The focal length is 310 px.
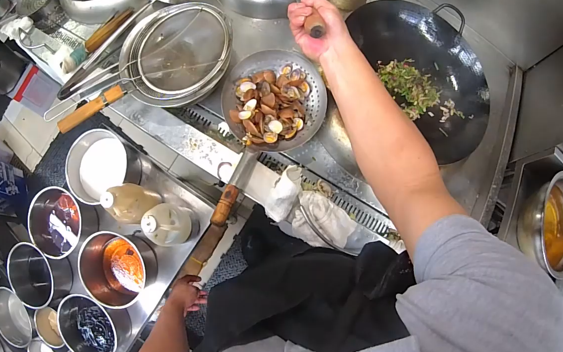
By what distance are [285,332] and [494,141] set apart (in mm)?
968

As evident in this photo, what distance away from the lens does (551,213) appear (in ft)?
2.14

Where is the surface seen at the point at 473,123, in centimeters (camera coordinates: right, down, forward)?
(49.7, -12.7, 66.8)

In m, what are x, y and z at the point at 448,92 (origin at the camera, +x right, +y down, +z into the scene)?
(0.465, -0.223, 0.731)

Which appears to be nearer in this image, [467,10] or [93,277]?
[93,277]

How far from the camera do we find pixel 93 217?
0.68m

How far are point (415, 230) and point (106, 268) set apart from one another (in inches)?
28.29

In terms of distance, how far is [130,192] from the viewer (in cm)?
56.2

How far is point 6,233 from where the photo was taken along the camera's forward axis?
1.21 m

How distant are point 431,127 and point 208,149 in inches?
22.62

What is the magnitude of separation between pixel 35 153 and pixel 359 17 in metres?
1.96

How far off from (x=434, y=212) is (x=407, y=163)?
0.09 m

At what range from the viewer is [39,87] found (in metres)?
1.28

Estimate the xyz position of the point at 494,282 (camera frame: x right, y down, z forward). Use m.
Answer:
(0.161, 0.083, 0.180)

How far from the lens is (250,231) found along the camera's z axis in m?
1.45

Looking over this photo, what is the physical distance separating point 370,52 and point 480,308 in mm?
706

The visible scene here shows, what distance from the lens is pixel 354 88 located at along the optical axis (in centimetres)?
40.3

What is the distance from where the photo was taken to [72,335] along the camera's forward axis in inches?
22.47

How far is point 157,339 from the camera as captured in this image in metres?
0.45
